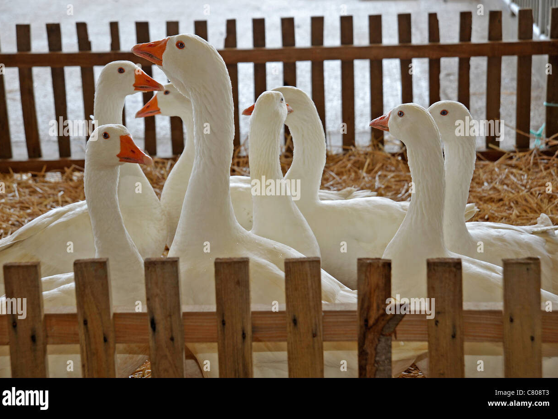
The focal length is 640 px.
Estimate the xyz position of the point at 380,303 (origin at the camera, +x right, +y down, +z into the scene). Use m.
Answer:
(0.33, 0.30, 2.06)

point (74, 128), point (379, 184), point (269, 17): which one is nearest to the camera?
point (379, 184)

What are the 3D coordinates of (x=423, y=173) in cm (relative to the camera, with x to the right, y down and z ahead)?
(65, -16, 288)

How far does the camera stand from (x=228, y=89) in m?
2.88

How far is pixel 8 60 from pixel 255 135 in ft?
12.3

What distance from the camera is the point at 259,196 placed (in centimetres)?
335

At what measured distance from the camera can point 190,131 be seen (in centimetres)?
437

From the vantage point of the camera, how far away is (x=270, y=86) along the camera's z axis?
33.2ft

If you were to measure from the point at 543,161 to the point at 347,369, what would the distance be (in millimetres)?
3973

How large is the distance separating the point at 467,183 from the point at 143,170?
3337mm

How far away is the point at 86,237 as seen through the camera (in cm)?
354

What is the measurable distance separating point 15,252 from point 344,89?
374 centimetres

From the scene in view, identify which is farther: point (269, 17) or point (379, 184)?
point (269, 17)

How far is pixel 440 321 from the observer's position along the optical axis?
6.89 ft

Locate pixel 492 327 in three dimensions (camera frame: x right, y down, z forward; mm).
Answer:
(702, 386, 2123)

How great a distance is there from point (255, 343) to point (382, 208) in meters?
1.49

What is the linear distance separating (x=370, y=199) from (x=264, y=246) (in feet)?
3.77

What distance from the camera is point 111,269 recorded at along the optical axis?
285 cm

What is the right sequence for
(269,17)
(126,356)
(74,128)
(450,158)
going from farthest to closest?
(269,17)
(74,128)
(450,158)
(126,356)

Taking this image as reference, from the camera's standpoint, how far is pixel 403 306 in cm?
208

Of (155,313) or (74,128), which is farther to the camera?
(74,128)

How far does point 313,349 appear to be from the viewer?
2.15 m

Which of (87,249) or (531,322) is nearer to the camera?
(531,322)
